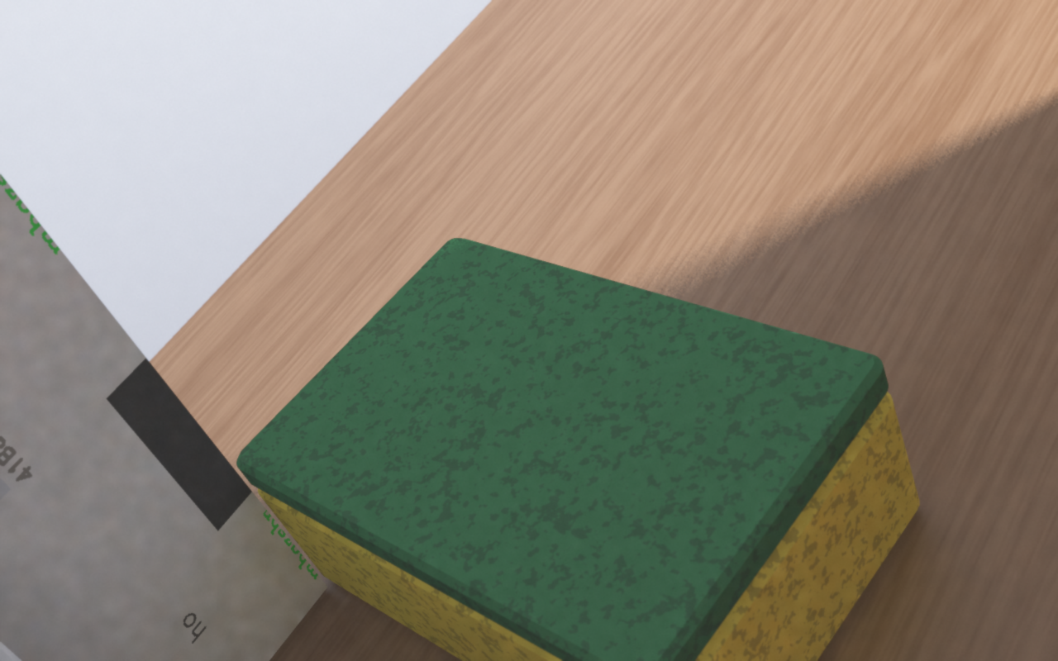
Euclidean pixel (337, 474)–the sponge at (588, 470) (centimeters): 4.1
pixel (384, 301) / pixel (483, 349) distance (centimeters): 8.0
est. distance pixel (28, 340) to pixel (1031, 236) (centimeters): 16.3
